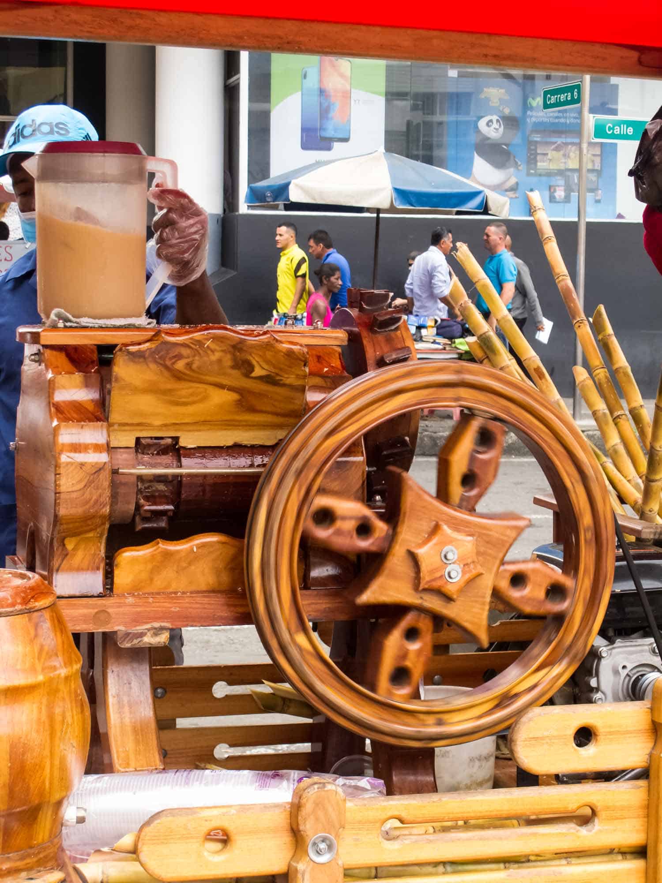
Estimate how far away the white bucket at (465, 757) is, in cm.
327.1
